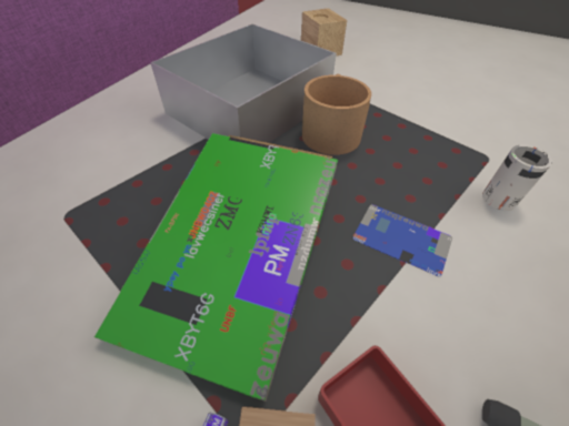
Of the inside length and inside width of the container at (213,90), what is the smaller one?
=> around 15 cm
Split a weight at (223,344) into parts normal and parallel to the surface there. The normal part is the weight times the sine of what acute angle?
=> around 79°
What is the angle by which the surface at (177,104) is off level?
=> around 90°
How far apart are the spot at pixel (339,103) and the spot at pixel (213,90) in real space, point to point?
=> around 20 cm
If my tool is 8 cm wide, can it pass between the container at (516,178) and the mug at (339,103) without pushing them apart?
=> yes
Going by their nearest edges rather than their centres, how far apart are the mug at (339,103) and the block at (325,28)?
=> around 16 cm
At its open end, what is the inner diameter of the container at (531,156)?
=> around 3 cm
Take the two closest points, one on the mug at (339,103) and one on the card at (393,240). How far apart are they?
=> around 9 cm
